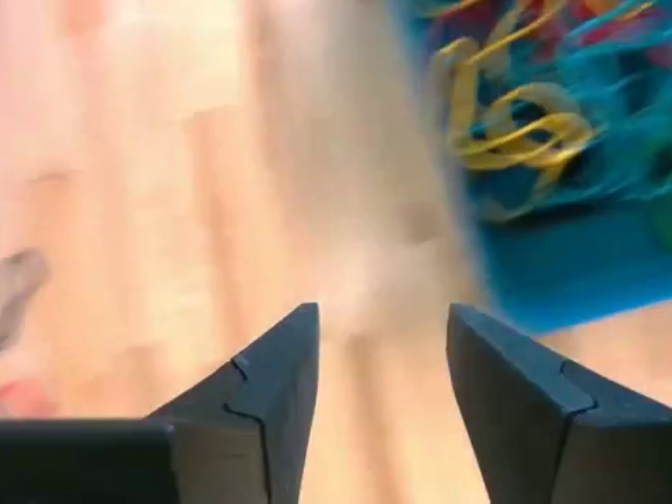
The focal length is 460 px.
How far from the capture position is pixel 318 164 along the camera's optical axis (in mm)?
271

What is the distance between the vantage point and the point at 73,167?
30.6 cm

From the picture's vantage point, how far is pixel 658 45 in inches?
8.36

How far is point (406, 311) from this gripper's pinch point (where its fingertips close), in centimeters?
14.9

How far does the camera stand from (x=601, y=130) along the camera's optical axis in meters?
0.214

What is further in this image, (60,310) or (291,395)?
(60,310)

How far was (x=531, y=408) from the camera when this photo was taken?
0.069 metres

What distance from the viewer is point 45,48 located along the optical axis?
31.6 cm

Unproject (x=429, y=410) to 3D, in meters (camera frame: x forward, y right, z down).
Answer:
(0.249, 0.051, 0.087)

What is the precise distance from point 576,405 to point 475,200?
193 millimetres

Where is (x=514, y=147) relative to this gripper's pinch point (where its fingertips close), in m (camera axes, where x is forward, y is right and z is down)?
(0.108, 0.073, -0.068)

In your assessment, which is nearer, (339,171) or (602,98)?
(602,98)

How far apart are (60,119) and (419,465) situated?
12.43 inches

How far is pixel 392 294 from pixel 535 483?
18.9 centimetres

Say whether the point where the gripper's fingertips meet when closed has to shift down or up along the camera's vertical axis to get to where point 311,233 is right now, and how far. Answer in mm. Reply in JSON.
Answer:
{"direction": "up", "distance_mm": 29}

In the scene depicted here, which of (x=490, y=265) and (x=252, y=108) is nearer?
(x=490, y=265)

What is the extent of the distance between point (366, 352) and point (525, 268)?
0.098 metres

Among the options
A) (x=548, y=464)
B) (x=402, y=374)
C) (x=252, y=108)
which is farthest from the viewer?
(x=252, y=108)

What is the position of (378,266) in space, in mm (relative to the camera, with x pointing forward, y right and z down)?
(260, 24, 8)

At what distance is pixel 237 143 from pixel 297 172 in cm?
4.4

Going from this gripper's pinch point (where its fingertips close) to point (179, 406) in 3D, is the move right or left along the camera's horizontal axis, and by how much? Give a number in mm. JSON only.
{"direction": "left", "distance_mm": 34}

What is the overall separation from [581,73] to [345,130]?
0.413ft

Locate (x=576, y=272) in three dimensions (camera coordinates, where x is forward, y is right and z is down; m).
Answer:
(0.233, 0.125, 0.010)

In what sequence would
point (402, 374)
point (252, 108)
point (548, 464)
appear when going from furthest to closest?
point (252, 108)
point (402, 374)
point (548, 464)

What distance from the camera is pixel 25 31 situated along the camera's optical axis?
0.321 m

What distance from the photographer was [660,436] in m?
0.045

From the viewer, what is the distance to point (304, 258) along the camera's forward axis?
0.269m
